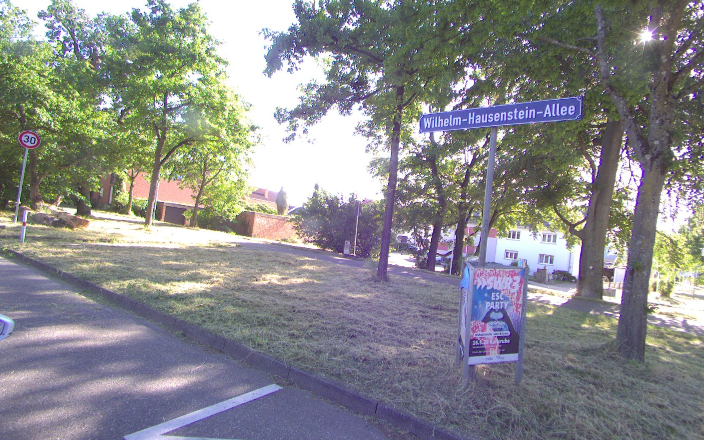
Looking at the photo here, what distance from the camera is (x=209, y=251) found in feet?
42.4

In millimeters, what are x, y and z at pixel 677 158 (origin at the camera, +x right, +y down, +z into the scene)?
(4030, -858, 4496)

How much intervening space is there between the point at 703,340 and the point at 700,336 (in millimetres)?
803

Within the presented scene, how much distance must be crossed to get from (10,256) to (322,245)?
16.5 m

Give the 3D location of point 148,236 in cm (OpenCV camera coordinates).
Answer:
(-889, 28, 1567)

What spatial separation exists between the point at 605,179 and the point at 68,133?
25895 millimetres

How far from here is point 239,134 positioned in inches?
803

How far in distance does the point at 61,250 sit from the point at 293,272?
5.71 m

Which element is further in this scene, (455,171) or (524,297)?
(455,171)

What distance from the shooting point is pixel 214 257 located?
11.5 metres

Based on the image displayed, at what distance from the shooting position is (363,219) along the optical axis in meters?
23.1

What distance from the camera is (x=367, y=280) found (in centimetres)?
1045

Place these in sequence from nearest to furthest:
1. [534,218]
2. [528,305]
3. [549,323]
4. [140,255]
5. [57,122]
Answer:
[528,305] → [549,323] → [140,255] → [57,122] → [534,218]

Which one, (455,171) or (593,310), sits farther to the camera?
(455,171)

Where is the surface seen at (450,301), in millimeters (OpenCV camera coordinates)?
(2202, 1572, 8245)

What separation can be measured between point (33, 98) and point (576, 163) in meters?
20.8

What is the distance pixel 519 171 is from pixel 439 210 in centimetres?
464

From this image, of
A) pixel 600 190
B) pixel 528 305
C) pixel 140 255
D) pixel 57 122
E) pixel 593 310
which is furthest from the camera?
pixel 57 122

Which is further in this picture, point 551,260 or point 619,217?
point 551,260

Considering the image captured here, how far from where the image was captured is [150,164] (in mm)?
20612

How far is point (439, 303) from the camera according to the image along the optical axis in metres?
7.82

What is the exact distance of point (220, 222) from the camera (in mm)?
29422

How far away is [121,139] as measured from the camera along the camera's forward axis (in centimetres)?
1967
